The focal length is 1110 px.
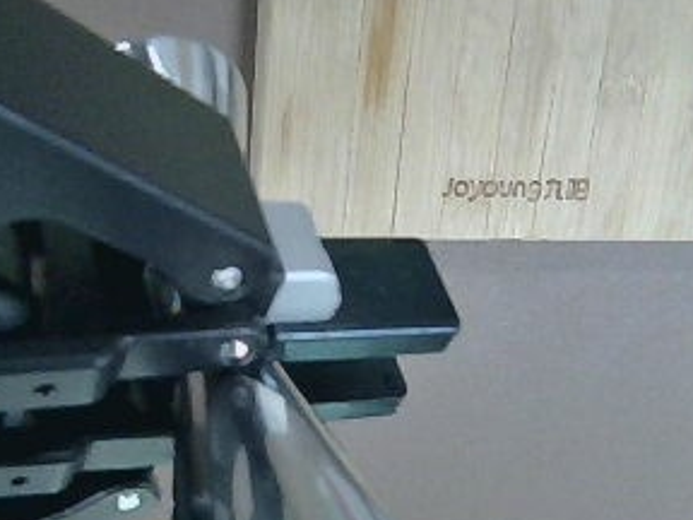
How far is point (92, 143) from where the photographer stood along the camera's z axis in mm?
129

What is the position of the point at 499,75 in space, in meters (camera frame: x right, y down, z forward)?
(0.065, -0.079, 0.503)

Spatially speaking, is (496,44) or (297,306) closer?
(297,306)

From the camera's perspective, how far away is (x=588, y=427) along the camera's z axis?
0.583 meters

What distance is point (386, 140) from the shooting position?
49.6 cm

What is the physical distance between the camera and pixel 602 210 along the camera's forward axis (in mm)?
534

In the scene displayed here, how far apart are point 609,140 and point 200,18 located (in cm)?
19.2

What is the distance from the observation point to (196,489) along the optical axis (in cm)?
15.3

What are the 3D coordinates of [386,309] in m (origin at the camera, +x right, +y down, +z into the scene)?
(0.006, 0.008, 0.186)

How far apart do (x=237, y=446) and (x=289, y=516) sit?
0.015 meters

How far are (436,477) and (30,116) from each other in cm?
47.1

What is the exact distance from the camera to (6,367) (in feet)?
0.470

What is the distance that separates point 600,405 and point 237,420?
450 mm

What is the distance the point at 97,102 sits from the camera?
0.446ft

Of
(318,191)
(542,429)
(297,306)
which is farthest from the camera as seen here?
(542,429)

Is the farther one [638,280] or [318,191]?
[638,280]

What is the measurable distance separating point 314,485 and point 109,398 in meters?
0.043

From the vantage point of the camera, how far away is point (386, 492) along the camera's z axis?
0.562m

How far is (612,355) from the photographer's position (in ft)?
1.889

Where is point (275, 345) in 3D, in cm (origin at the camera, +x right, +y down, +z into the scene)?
(-1.1, 1.3, 17.3)

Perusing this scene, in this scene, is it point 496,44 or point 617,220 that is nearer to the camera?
point 496,44

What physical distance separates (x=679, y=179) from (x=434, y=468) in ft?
0.591

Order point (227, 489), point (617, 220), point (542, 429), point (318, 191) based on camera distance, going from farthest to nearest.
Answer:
point (542, 429) > point (617, 220) > point (318, 191) > point (227, 489)
